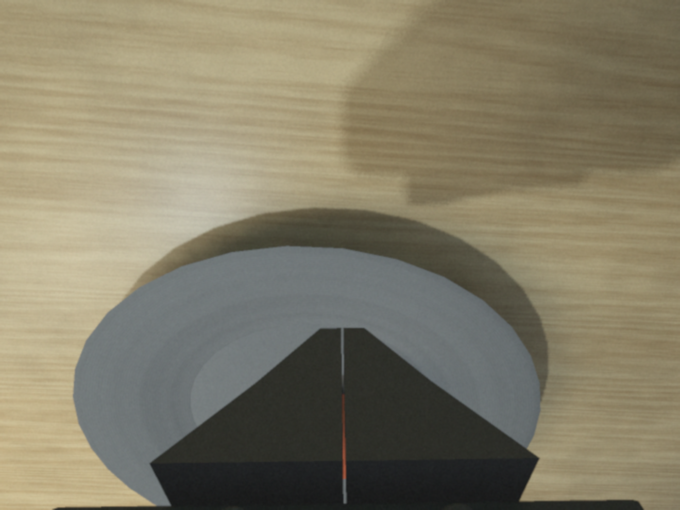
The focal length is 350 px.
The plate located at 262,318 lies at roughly 6.6 inches from the camera.
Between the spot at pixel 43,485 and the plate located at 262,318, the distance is 9.4 inches.
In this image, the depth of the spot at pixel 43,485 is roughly 9.9 inches.
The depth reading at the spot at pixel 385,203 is 5.8 inches.
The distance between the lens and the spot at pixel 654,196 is 5.8 inches.
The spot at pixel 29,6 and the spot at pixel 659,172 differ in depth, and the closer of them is the spot at pixel 29,6.
